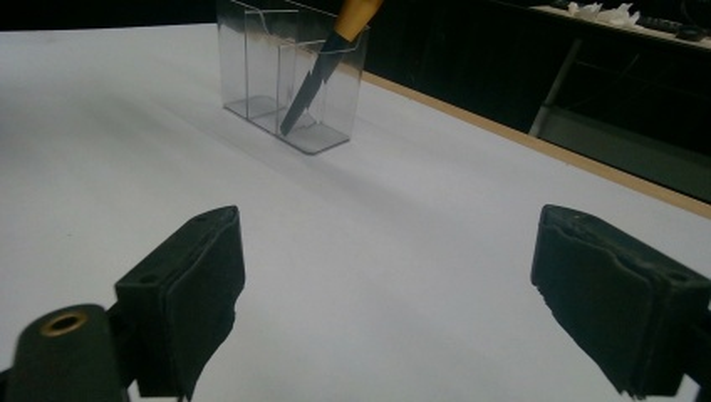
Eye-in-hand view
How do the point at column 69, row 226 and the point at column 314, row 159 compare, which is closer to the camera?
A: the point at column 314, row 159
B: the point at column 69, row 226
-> B
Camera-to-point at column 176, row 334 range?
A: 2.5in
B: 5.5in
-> A
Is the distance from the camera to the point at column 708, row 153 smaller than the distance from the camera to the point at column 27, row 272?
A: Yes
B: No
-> B
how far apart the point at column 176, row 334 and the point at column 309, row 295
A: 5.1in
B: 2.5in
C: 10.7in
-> A
